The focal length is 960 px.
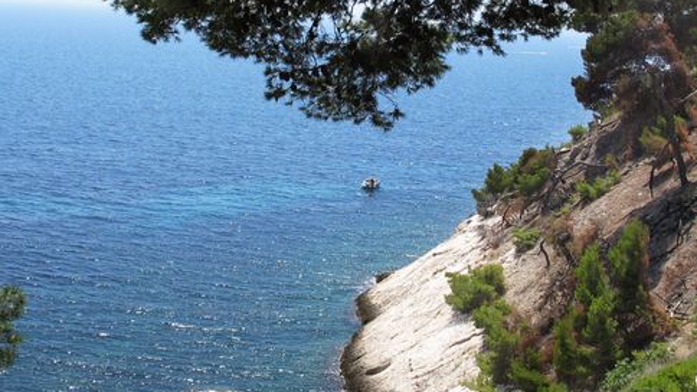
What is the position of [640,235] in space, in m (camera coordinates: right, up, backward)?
(6.95, -0.94, -23.02)

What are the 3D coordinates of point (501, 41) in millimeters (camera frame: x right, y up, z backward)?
(1994, 2014, -12527)

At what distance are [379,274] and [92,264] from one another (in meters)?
13.5

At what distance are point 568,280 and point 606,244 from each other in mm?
2150

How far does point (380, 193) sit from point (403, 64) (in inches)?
2206

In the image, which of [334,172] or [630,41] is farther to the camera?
[334,172]

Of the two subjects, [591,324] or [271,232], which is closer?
[591,324]

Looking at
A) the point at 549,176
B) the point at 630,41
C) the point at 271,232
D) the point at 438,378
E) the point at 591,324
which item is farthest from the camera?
the point at 271,232

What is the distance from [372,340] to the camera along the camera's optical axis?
35.8 metres

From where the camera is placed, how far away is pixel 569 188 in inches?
1509

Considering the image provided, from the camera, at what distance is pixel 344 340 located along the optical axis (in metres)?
37.1

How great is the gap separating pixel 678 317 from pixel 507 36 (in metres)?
12.0

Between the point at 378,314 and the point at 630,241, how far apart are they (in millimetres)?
17629

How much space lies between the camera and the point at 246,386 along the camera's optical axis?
32154 mm

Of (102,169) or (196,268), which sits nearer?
(196,268)

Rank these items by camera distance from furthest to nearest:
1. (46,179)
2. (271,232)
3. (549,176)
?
1. (46,179)
2. (271,232)
3. (549,176)

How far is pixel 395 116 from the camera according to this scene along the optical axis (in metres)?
11.9

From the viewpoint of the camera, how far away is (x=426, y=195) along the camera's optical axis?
68.1 metres

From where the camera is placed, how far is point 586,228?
30.7 metres

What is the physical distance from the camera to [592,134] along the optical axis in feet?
134

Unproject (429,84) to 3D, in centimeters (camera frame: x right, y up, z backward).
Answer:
(105, 144, -1246)

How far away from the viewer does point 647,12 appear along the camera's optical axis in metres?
34.5

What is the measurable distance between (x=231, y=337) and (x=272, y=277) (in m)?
8.90
